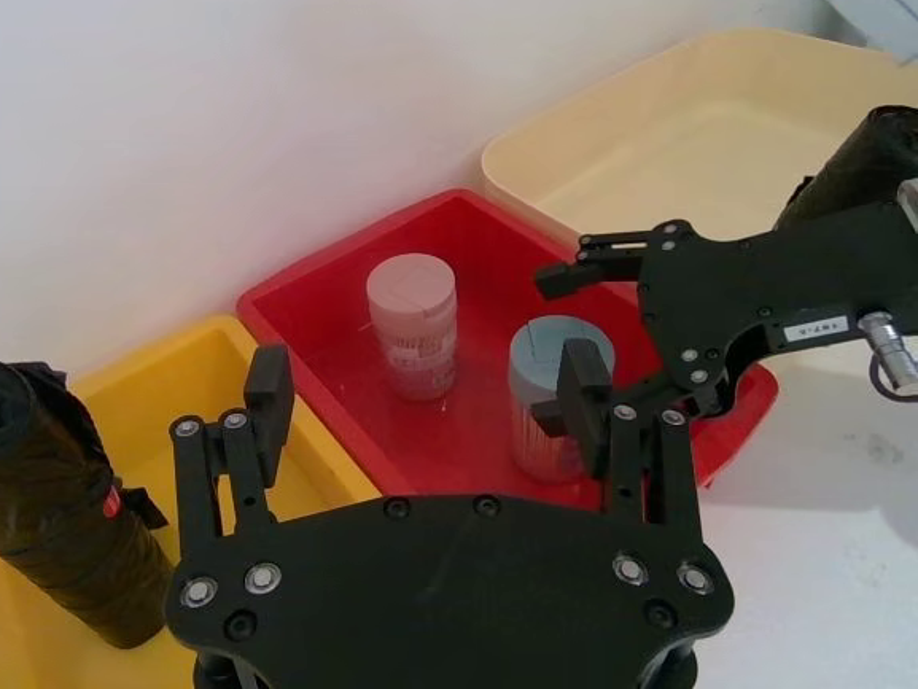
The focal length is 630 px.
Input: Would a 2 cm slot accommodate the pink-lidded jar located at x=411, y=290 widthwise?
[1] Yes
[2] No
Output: 2
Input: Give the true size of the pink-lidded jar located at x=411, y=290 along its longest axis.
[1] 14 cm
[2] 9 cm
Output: 2
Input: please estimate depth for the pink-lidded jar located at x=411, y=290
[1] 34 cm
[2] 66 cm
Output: 1
